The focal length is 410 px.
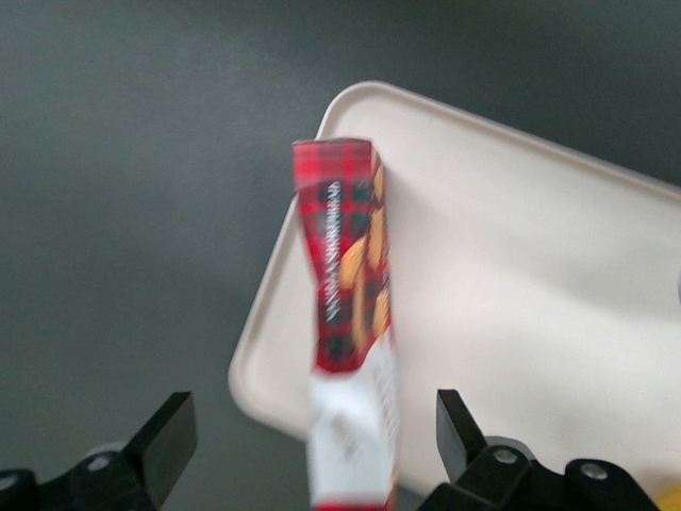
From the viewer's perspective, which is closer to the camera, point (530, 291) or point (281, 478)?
point (530, 291)

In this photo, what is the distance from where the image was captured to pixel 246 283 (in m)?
0.33

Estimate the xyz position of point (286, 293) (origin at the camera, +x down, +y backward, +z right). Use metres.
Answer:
(0.025, -0.326, -0.045)

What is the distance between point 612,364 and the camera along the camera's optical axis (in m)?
0.29

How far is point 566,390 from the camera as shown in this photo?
0.987 feet

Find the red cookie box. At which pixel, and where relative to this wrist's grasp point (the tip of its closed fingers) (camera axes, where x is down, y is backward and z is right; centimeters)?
(348, 267), offset (-4.9, -4.0, 1.5)

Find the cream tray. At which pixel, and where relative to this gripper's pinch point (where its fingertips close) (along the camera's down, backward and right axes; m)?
(511,257), offset (-0.055, -0.136, 0.134)

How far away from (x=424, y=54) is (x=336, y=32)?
0.222 feet

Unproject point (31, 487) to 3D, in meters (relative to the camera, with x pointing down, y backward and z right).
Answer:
(0.054, -0.098, -0.074)

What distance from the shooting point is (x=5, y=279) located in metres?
0.36

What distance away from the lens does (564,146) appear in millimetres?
292

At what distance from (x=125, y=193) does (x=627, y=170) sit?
1.255 ft

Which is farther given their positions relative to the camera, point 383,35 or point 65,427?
point 65,427

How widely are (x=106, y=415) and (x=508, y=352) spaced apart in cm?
33.8

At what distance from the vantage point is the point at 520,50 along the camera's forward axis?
11.49 inches

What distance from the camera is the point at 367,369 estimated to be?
0.21 meters

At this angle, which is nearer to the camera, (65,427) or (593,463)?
(593,463)

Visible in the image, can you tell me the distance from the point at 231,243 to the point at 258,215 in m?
0.03

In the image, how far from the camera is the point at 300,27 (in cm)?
31.1
